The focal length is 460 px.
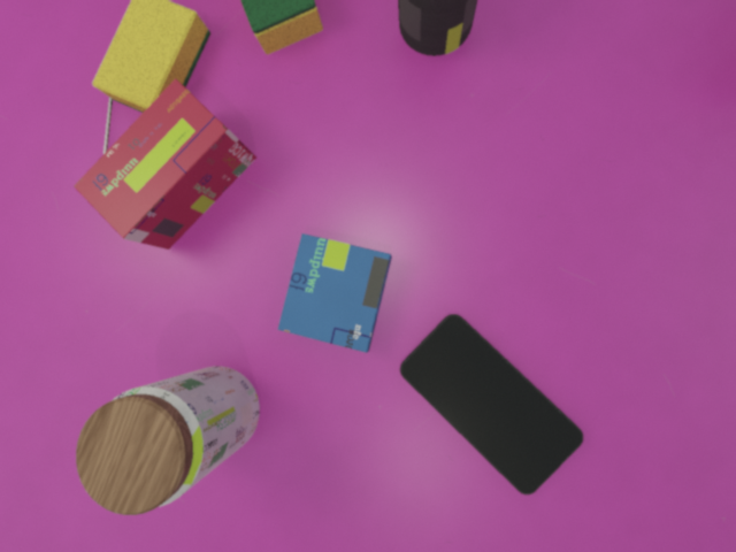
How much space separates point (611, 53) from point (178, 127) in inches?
15.07

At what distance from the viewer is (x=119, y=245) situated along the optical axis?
1.474ft

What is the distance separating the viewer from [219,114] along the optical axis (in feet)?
1.473

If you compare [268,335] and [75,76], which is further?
[75,76]

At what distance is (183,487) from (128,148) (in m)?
0.264

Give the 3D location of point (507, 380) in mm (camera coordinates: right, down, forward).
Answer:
(120, 89, 398)

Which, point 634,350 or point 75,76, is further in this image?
point 75,76

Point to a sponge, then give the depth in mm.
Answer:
(151, 52), 424 mm

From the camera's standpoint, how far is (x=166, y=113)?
377 millimetres

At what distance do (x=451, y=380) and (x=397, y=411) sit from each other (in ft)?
0.184

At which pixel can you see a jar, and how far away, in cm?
(165, 438), 28.9 cm

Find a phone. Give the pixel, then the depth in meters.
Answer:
(491, 404), 0.398 meters

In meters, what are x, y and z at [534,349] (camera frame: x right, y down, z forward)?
(0.145, 0.064, 0.406)

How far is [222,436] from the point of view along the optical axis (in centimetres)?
33.8

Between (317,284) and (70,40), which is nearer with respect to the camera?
(317,284)

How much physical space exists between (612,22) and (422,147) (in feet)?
0.668

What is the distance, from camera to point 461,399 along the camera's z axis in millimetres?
401

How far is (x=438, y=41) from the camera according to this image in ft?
1.324

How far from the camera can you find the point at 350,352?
42.1 cm

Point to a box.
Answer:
[335,292]

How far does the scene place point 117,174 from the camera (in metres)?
0.377
